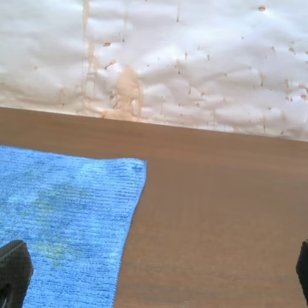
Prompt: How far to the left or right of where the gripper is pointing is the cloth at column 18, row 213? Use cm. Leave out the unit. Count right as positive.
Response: -18.6

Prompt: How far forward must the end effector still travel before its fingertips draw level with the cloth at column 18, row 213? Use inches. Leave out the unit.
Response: 7.6

